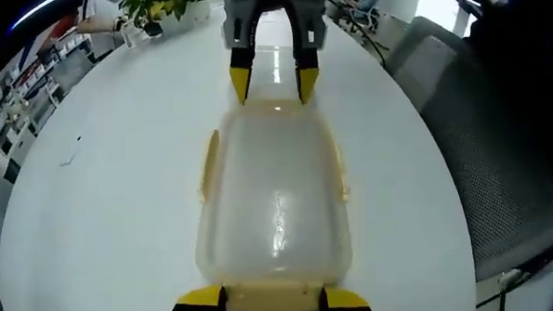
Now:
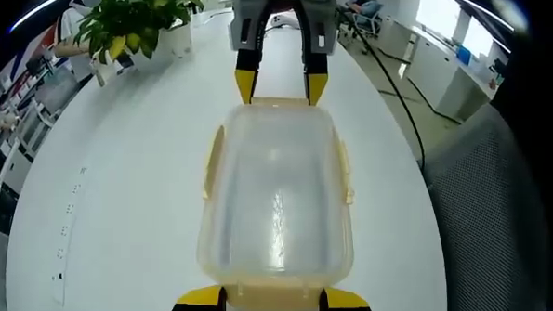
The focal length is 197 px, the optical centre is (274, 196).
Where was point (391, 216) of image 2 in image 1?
[357, 73]
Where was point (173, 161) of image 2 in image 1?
[202, 56]
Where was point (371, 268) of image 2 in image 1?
[344, 87]
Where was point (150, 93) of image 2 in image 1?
[179, 40]
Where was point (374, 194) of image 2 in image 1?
[342, 64]
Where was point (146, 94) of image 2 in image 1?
[175, 41]
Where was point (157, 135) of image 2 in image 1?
[189, 51]
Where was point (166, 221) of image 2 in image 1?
[195, 74]
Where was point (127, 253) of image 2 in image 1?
[157, 95]
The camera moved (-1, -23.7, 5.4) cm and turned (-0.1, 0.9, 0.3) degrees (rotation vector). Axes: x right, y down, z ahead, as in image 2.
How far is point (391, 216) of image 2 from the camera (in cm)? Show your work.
Same point in image 1: (357, 73)
Lens distortion: too large to triangulate
Depth ≈ 21.3 cm
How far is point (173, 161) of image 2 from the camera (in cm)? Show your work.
Same point in image 1: (202, 56)
Lens distortion: too large to triangulate
Depth ≈ 25.0 cm
